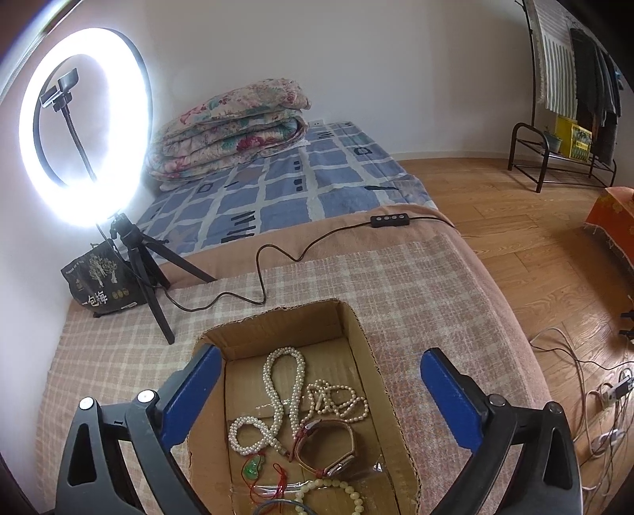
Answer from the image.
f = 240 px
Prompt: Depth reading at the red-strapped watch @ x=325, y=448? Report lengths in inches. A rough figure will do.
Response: 7 inches.

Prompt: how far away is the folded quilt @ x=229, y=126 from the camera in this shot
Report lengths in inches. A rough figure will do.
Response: 31 inches.

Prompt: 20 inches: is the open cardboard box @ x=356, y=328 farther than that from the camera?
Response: Nope.

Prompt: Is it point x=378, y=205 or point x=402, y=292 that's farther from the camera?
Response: Point x=378, y=205.

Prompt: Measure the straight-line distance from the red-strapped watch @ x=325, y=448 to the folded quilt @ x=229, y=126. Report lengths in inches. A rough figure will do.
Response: 40 inches.

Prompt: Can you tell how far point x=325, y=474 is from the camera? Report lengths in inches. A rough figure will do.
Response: 6 inches.

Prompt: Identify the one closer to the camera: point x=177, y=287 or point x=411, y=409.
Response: Point x=411, y=409.

